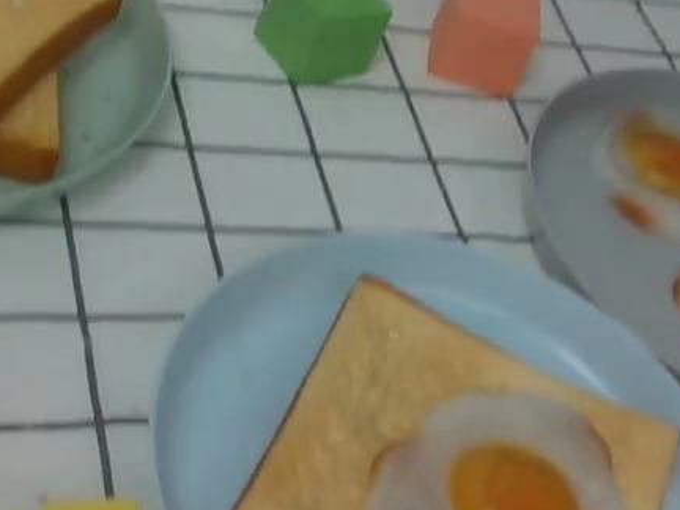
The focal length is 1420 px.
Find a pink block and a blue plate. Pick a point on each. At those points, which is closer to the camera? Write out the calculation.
Pink block: at (484, 29), depth ≈ 57.9 cm
Blue plate: at (254, 331), depth ≈ 45.8 cm
Comparison: 45.8 < 57.9
Closer to the camera: blue plate
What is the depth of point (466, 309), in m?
0.492
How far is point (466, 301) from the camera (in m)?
0.494
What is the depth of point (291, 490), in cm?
39.7
